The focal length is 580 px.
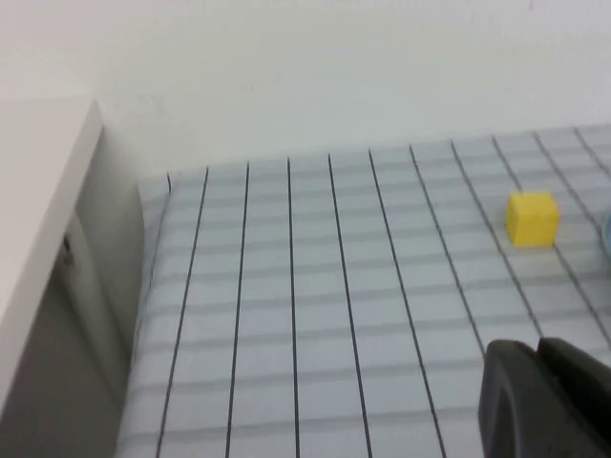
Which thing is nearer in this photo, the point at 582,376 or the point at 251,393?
the point at 582,376

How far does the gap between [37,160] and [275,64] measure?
268mm

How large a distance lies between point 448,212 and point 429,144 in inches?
5.73

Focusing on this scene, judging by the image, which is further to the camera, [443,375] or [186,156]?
[186,156]

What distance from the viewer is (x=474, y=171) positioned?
26.53 inches

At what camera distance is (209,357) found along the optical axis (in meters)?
0.477

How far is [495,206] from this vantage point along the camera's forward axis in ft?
2.022

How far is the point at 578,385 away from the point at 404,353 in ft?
1.244

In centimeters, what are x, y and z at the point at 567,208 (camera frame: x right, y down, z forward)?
(26.9, -2.7, 60.5)

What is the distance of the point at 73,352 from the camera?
82.2 centimetres

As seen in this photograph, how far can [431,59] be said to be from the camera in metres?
0.662

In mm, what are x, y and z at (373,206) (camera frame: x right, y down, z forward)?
(72, -31, 630)

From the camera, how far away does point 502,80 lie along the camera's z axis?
68.4 centimetres

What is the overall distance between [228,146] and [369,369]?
0.358 metres

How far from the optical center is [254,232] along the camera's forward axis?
0.608 m

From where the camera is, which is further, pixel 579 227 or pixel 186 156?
pixel 186 156

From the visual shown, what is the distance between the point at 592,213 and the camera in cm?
59.7

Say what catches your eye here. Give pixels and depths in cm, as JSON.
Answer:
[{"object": "white ledge", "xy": [39, 209], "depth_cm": 48.8}]
